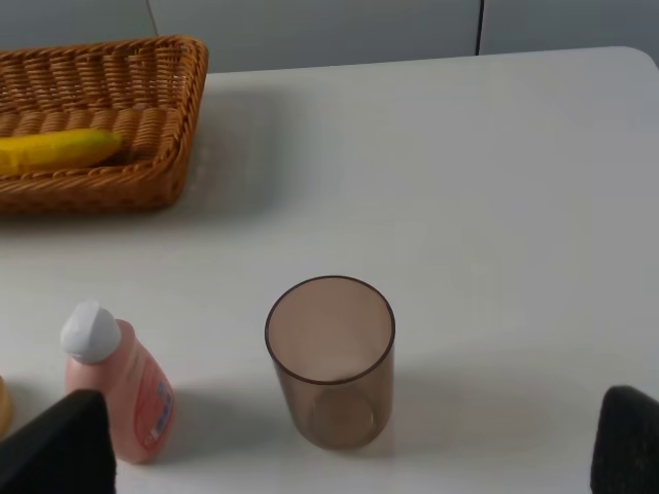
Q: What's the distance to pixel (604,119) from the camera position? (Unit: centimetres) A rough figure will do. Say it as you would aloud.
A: fifty-nine centimetres
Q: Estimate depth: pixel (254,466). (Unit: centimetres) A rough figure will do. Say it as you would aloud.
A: thirty-eight centimetres
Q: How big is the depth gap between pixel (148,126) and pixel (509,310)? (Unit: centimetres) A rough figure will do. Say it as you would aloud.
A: eighteen centimetres
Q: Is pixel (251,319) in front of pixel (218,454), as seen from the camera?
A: no
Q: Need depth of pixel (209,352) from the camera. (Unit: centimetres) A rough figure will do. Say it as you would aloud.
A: forty-four centimetres
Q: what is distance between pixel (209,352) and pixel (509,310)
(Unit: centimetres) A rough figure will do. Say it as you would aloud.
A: twenty-one centimetres
